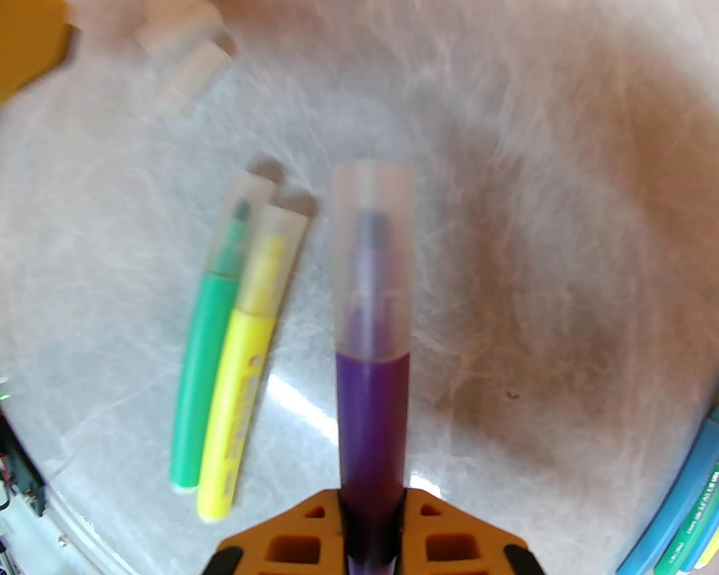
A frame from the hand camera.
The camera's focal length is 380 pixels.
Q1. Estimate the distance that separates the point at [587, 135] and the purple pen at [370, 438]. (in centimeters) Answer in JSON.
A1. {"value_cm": 12.2}

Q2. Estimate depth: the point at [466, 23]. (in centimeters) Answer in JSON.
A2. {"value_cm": 10.7}

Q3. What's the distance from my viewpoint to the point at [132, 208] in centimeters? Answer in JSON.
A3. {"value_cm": 13.7}

